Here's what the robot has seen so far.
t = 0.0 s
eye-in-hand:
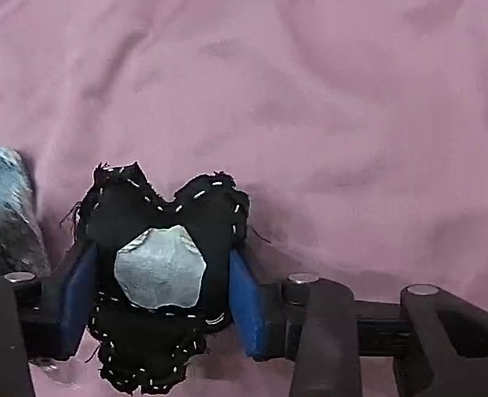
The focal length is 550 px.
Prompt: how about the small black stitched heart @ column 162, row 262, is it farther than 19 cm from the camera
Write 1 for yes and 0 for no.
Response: 0

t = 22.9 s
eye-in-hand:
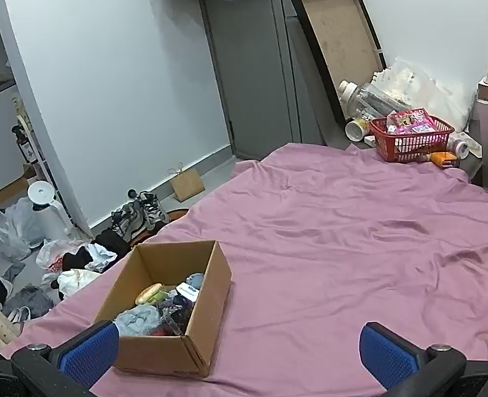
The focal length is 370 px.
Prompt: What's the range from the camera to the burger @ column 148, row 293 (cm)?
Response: 54.0 cm

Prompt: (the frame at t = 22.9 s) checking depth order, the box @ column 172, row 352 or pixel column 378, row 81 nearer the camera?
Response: the box @ column 172, row 352

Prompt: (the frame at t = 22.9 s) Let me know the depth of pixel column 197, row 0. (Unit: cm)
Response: 159.5 cm

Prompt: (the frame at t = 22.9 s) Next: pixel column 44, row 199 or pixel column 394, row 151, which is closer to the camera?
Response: pixel column 394, row 151

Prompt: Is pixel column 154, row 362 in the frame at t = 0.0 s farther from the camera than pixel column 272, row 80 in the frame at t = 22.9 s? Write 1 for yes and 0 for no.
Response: 0

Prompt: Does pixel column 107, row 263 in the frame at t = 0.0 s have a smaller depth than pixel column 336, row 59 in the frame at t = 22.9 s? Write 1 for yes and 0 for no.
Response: 1

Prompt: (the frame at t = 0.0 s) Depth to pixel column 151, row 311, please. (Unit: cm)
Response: 13.1 cm

